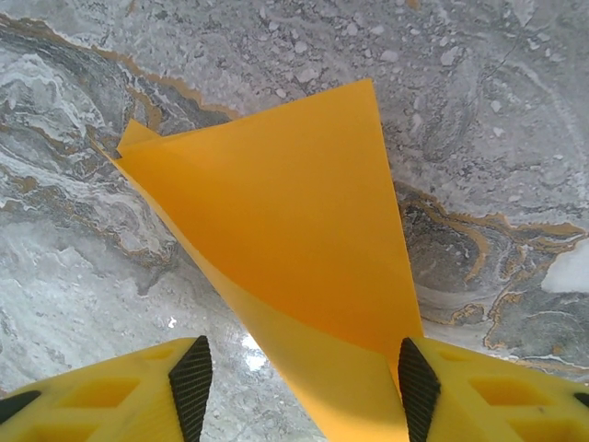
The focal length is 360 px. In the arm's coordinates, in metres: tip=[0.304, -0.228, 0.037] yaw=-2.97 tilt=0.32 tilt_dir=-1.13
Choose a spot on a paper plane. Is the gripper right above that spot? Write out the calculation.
Paper plane: pixel (286, 222)
Where the gripper would land: (310, 323)
Gap right in the picture ≈ -0.008 m
Gap up in the picture ≈ 0.032 m
Picture right, in the arm's axes = (cos(yaw), sin(yaw)) = (cos(-2.97), sin(-2.97)) = (-0.985, -0.171)
Picture up, in the arm's axes = (-sin(yaw), cos(yaw)) = (0.171, -0.985)
Move = gap right × picture right + gap up × picture up = -0.008 × (-0.985, -0.171) + 0.032 × (0.171, -0.985) = (0.013, -0.030) m
Target = tip + move = (0.304, -0.228) + (0.013, -0.030) = (0.317, -0.258) m
Distance to move = √(0.013² + (-0.030)²) = 0.033 m
Lined up (within 0.02 m)? 0.033 ≥ 0.02, so no
